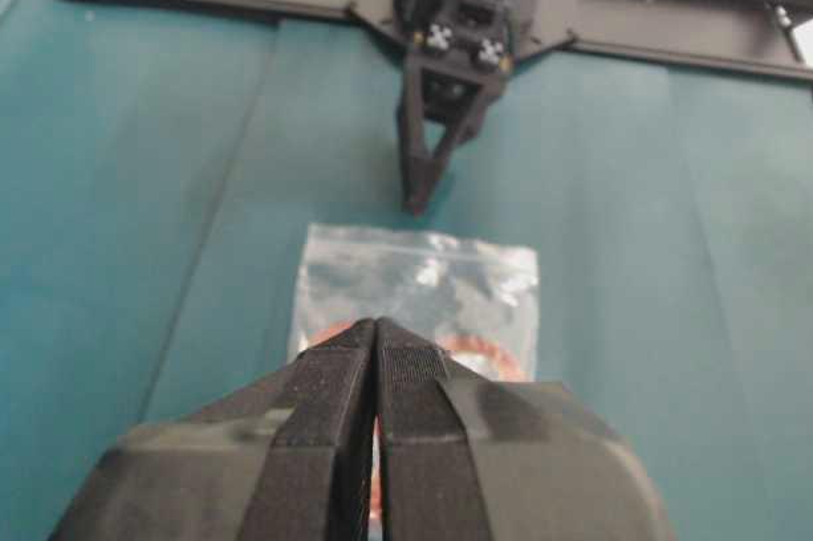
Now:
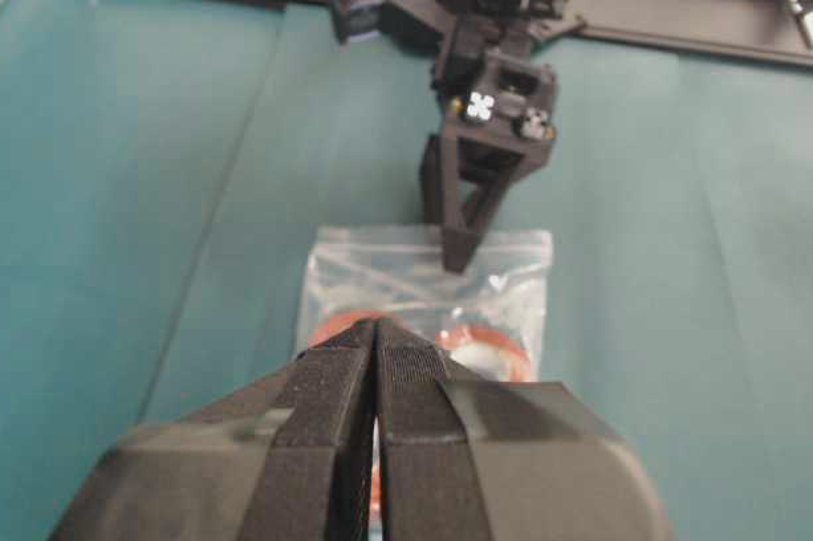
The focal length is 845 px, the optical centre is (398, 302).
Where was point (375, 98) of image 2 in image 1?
[369, 111]
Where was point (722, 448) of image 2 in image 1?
[711, 454]
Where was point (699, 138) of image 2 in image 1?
[689, 149]
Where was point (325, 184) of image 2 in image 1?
[320, 196]
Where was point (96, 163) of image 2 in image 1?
[92, 175]
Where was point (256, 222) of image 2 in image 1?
[251, 232]
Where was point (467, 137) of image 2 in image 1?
moved
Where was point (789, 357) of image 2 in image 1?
[778, 364]
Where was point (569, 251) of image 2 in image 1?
[561, 260]
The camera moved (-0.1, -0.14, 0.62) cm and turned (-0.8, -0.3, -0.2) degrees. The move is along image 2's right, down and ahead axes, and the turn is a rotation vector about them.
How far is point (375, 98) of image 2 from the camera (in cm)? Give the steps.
Same point in image 1: (369, 111)
Lens distortion: small
Corrected for the turn = (369, 111) rotated by (0.8, 0.3, 0.2) degrees = (374, 98)
Disparity in x = 374 - 375 = -1 px, too small to triangulate
Depth by eye ≈ 65.8 cm
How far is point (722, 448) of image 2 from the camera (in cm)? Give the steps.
Same point in image 1: (711, 454)
Lens distortion: small
Corrected for the turn = (711, 454) rotated by (0.8, 0.3, 0.2) degrees = (715, 443)
Disparity in x = 715 - 722 = -7 px, too small to triangulate
Depth by eye ≈ 44.9 cm
